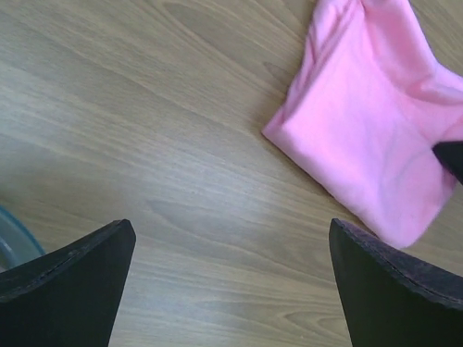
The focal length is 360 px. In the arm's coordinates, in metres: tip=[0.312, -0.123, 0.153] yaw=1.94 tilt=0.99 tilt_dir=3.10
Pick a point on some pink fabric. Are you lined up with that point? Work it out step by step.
Pink fabric: pixel (369, 106)
Going straight down, the gripper lands at: (137, 208)
Error right in the image ≈ 0.232 m
Error up in the image ≈ 0.096 m
Image right, in the arm's axes = (cos(yaw), sin(yaw)) = (cos(1.94), sin(1.94)) = (-0.361, 0.933)
Image up, in the arm's axes = (-sin(yaw), cos(yaw)) = (-0.933, -0.361)
Move = error right × image right + error up × image up = 0.232 × (-0.361, 0.933) + 0.096 × (-0.933, -0.361) = (-0.173, 0.182) m
New position = tip + move = (0.312, -0.123) + (-0.173, 0.182) = (0.139, 0.059) m
Length of the move = √((-0.173)² + 0.182²) = 0.251 m
Lined up (within 0.02 m)? 0.251 ≥ 0.02, so no
